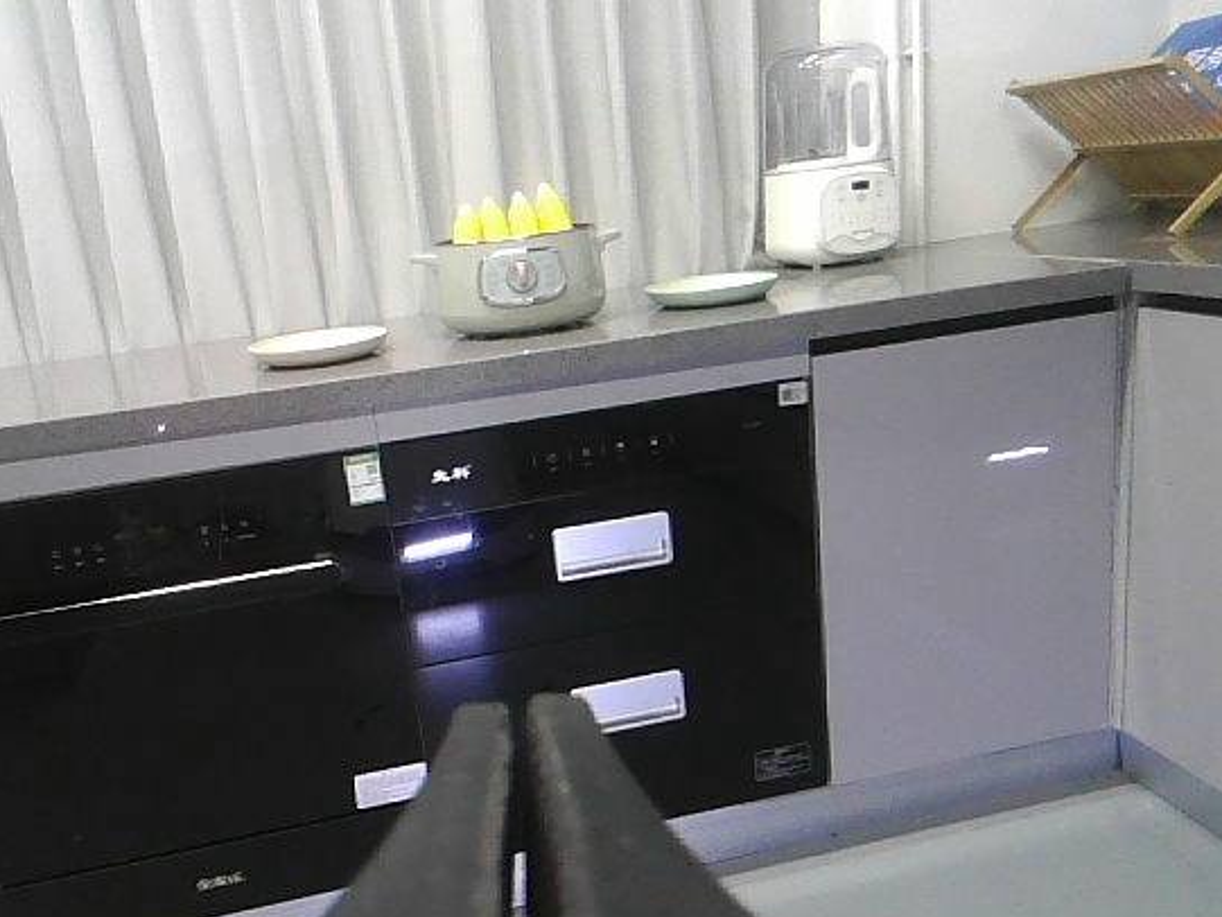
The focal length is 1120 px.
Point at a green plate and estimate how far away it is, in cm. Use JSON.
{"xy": [710, 285], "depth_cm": 173.1}
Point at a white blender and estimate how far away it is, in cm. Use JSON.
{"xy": [827, 154], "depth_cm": 198.2}
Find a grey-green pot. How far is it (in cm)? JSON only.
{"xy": [520, 281], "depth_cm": 151.0}
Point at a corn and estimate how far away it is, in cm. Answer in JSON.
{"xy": [518, 215], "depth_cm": 168.7}
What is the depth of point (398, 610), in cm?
148.9
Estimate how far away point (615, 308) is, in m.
1.763
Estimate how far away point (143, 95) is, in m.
1.896
